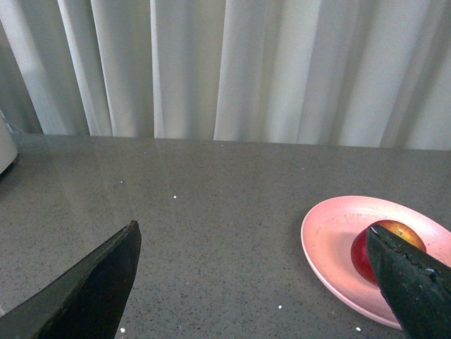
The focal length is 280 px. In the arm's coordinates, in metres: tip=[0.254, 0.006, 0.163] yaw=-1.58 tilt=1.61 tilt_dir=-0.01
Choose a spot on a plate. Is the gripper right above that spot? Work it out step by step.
Plate: at (332, 224)
Where the gripper would land: below the picture
Offset right in the picture ~ 0.172 m
Offset up in the picture ~ 0.284 m
Picture right, in the arm's axes = (cos(yaw), sin(yaw)) = (cos(-1.58), sin(-1.58)) = (-0.009, -1.000)
Picture up, in the arm's axes = (-sin(yaw), cos(yaw)) = (1.000, -0.009)
Move = offset right * picture right + offset up * picture up = 0.172 * (-0.009, -1.000) + 0.284 * (1.000, -0.009) = (0.282, -0.175) m
New position = tip + move = (0.254, 0.006) + (0.282, -0.175) = (0.536, -0.169) m
Length of the move = sqrt(0.282**2 + (-0.175)**2) = 0.332 m
Lined up (within 0.02 m)? 0.332 >= 0.02, so no
